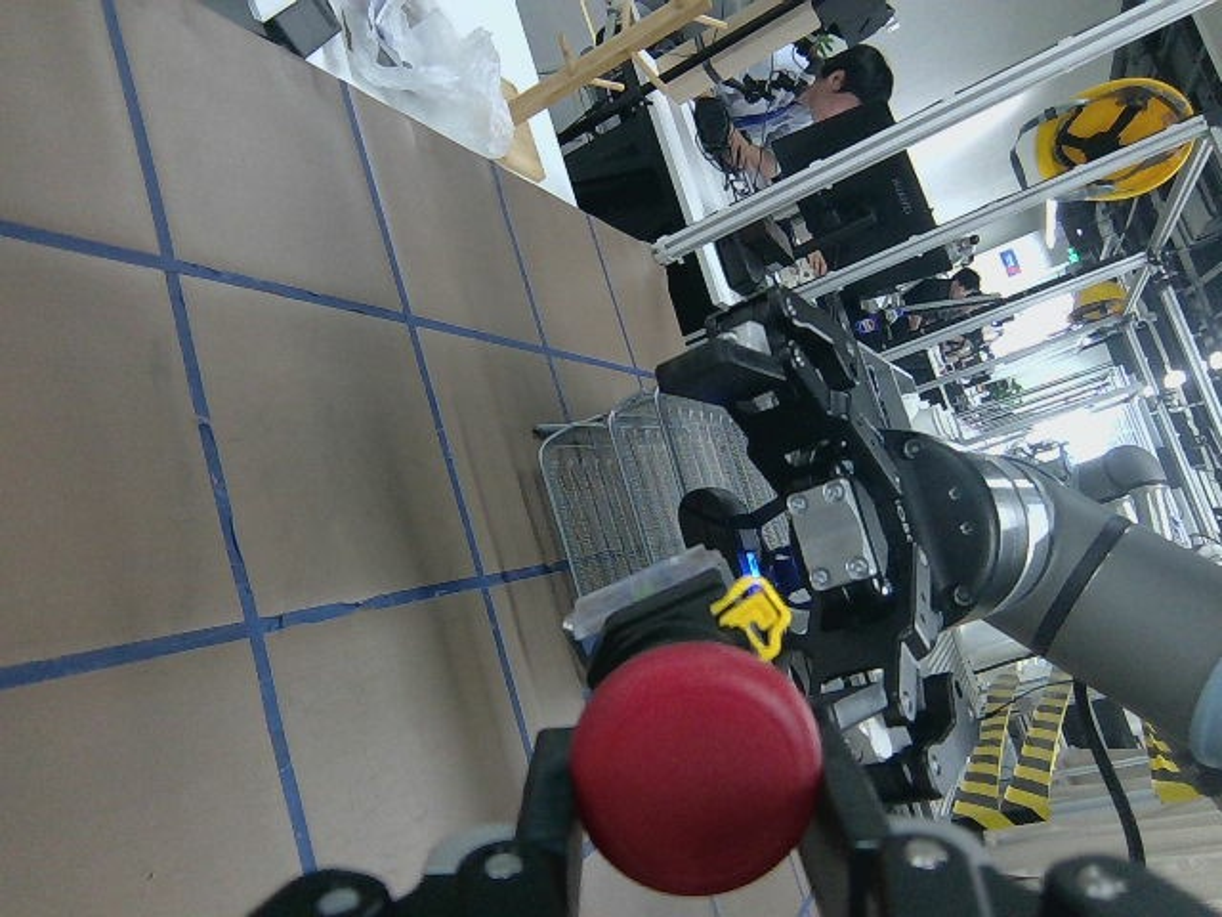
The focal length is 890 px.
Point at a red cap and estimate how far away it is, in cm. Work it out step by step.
Pixel: (697, 759)
Opposite edges: (571, 768), (820, 768)
Size in the image = 820 - 571 = 249 px
Physical size ≈ 3.6 cm
Distance from the camera = focal length × physical size / size in the image = 890 × 3.6 / 249 = 12.9 cm
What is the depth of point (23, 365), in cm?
45.9
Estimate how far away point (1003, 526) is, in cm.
30.7
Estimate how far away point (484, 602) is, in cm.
74.0
